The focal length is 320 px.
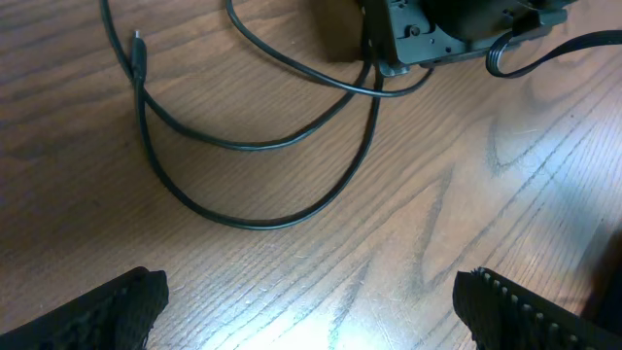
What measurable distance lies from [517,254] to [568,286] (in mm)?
70

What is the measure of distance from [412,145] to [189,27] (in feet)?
0.637

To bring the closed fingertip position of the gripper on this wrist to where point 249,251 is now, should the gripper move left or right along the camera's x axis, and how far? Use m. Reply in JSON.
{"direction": "left", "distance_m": 0.040}

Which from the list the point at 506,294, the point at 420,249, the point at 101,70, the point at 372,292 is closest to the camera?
the point at 506,294

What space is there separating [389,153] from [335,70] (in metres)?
0.080

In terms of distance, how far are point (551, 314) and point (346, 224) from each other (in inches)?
6.64

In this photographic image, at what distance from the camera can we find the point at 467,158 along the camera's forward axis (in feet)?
0.943

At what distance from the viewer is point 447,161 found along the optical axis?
0.278m

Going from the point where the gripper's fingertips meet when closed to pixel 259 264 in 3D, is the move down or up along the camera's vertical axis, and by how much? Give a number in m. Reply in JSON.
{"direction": "down", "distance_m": 0.024}

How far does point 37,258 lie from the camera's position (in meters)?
0.165

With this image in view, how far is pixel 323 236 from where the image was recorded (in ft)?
0.733

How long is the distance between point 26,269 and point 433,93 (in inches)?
12.37

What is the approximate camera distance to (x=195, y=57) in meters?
0.217

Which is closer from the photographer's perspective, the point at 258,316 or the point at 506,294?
the point at 506,294

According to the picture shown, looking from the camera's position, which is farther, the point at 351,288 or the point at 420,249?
the point at 420,249

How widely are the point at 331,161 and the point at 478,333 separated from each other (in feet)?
0.532

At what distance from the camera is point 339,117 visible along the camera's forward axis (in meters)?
0.248

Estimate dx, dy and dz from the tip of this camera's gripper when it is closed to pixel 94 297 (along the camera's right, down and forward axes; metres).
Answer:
(-0.049, -0.006, -0.023)

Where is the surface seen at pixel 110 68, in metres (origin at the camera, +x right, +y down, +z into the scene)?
(-0.127, -0.067, 0.196)

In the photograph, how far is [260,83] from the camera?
0.230 m

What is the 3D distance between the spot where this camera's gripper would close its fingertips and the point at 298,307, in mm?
125

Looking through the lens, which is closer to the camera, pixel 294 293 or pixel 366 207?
pixel 294 293

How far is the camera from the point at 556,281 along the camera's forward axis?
0.297 metres

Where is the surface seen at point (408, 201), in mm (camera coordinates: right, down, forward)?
(77, 21, 255)

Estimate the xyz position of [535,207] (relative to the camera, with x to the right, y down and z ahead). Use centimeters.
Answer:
(21.9, 3.1, 30.7)

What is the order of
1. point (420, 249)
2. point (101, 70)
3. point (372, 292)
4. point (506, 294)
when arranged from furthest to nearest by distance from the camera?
1. point (420, 249)
2. point (372, 292)
3. point (101, 70)
4. point (506, 294)

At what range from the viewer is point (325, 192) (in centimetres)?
23.1
